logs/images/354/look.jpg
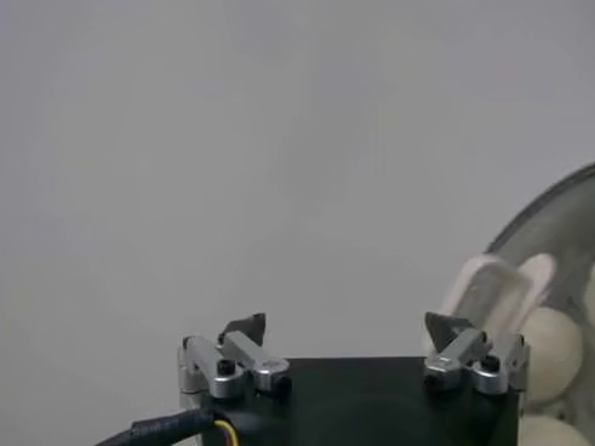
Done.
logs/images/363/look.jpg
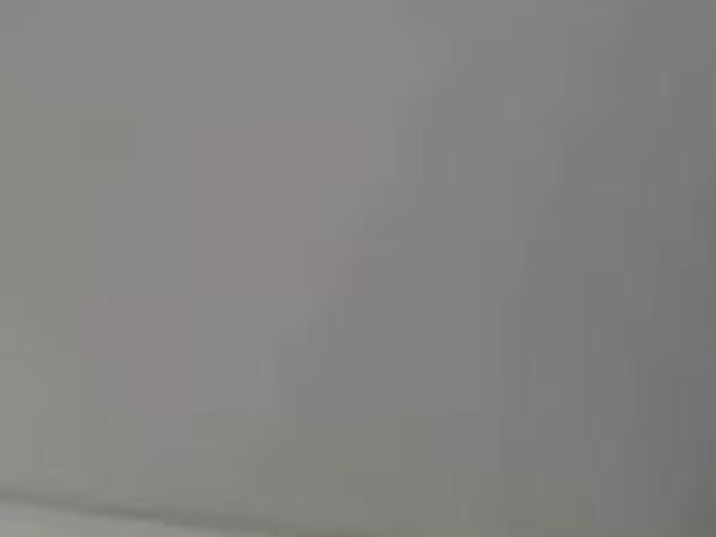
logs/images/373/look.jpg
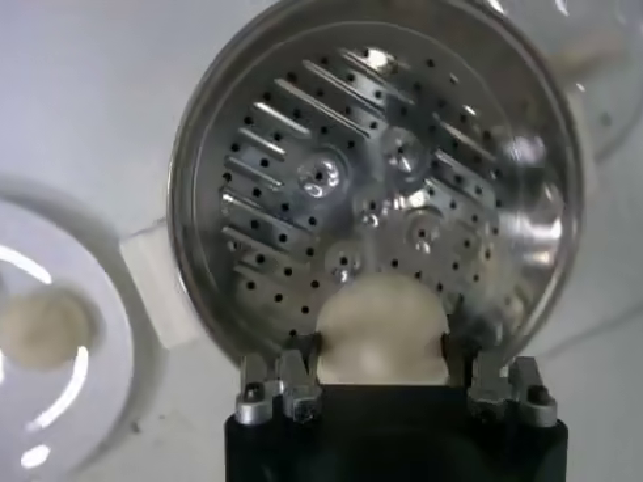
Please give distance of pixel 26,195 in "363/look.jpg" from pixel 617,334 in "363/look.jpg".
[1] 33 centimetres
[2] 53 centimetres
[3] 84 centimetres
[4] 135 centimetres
1

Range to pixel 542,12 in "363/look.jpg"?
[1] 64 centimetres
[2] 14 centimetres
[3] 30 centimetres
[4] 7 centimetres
1

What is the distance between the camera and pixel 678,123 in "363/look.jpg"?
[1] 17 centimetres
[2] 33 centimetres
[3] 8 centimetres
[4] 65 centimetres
4

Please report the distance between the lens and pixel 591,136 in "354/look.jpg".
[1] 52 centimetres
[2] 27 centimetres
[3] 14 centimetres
1

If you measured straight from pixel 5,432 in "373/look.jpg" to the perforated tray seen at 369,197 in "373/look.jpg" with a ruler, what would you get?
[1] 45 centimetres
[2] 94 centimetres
1

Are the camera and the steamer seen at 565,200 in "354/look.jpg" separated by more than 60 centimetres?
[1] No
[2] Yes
1

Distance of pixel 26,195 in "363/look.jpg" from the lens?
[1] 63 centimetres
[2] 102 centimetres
1

